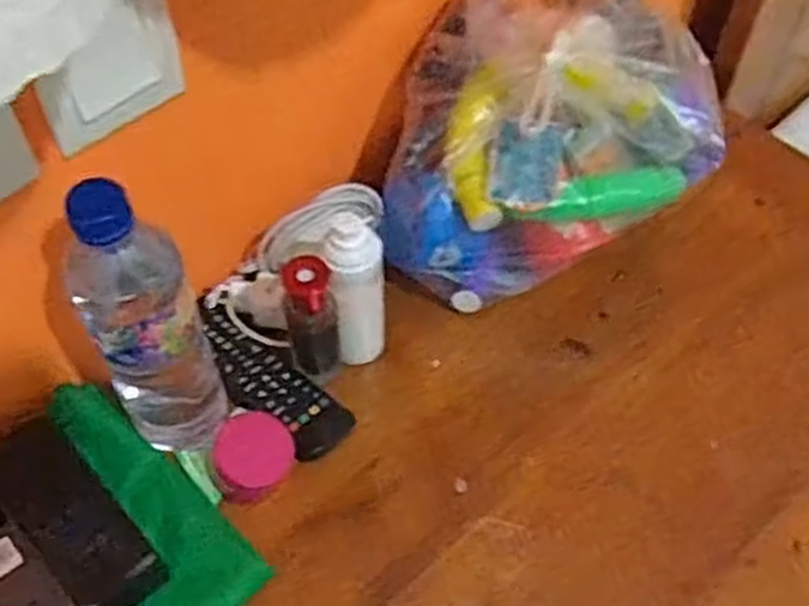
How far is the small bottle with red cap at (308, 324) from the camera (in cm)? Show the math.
Opposite edges: (302, 254), (319, 379)
True size ≈ 8.5 cm
Size in pixels = sqrt((319 - 302)^2 + (379 - 254)^2) = 126 px
Focal length ≈ 860 px
Depth = focal length * true size / size in pixels = 860 * 8.5 / 126 = 58.0 cm
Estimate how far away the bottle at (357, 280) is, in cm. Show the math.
Opposite edges: (349, 212), (365, 365)
True size ≈ 10.5 cm
Size in pixels = sqrt((365 - 349)^2 + (365 - 212)^2) = 154 px
Depth = focal length * true size / size in pixels = 860 * 10.5 / 154 = 58.6 cm
